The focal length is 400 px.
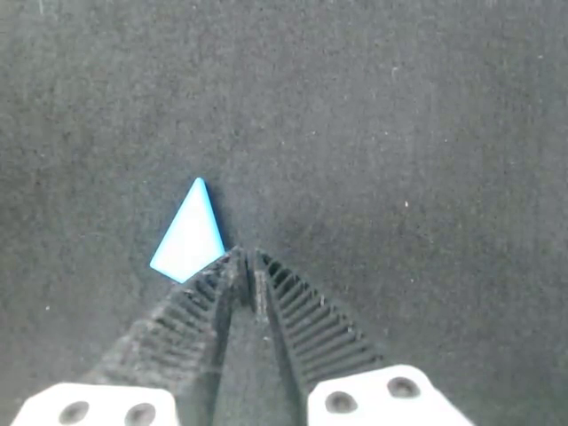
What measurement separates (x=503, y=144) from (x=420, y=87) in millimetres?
39

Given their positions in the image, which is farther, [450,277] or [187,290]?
[450,277]

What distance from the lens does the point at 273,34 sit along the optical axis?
0.15 m

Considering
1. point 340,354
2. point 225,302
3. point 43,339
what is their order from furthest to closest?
point 43,339 → point 225,302 → point 340,354

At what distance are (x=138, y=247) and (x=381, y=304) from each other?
92 millimetres

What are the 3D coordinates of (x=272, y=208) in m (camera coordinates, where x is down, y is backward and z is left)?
(0.000, -0.150, 0.003)

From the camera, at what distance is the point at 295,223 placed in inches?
5.91

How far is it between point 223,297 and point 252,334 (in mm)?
47

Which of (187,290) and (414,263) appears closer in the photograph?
(187,290)

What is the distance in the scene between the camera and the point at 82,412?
2.81 inches

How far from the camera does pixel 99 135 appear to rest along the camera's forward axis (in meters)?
0.15

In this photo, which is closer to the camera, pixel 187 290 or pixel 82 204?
pixel 187 290

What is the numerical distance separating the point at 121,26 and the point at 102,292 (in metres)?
0.10

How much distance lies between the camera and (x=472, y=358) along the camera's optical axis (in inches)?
6.06

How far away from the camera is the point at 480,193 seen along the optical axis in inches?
6.14

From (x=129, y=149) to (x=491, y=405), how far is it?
16.6 cm

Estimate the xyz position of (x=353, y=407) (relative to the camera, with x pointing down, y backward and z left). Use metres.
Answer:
(0.036, -0.073, -0.013)

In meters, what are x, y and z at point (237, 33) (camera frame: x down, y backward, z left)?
(-0.065, -0.150, 0.015)

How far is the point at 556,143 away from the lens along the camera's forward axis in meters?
0.16

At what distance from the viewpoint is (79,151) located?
145mm

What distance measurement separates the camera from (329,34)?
0.502 feet

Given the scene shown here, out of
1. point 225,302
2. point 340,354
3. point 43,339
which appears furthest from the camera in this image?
point 43,339
